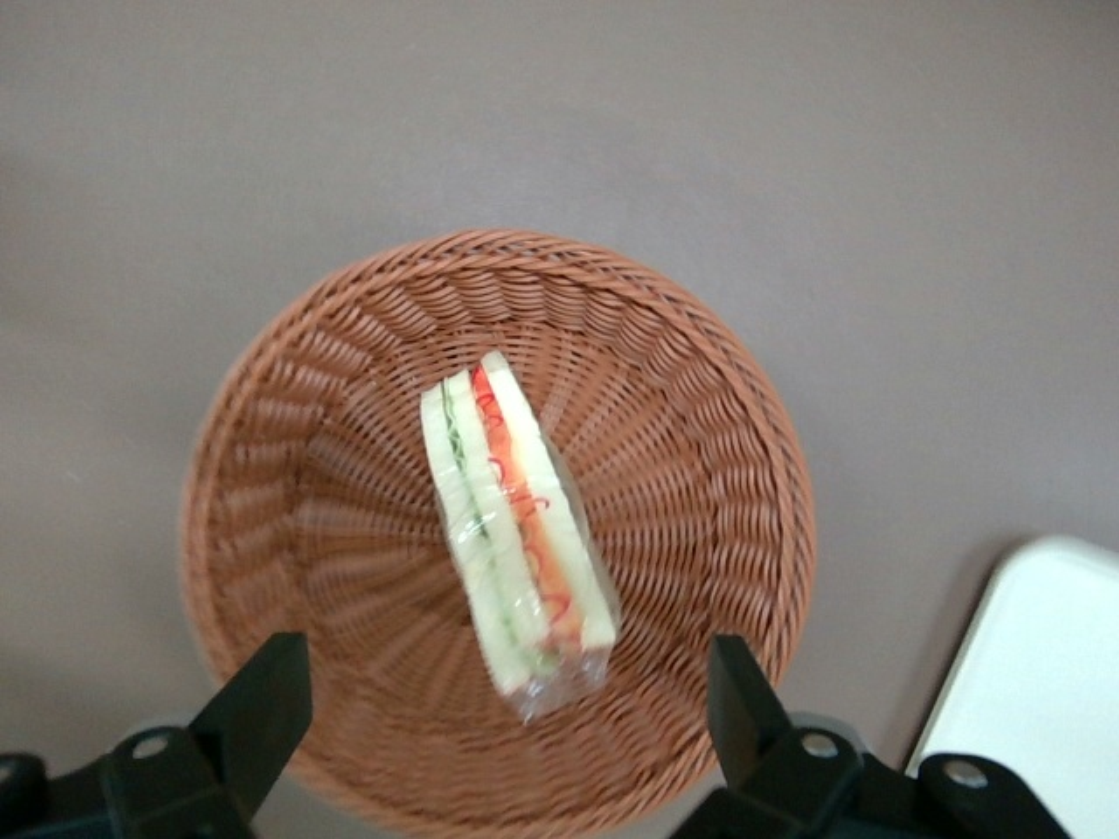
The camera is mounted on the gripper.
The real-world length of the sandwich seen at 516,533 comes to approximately 15.3 centimeters.
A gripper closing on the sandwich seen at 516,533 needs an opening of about 5.6 centimeters.
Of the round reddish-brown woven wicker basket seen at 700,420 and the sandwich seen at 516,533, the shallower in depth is the sandwich.
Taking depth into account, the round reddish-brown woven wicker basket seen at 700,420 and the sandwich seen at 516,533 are 12.3 centimeters apart.
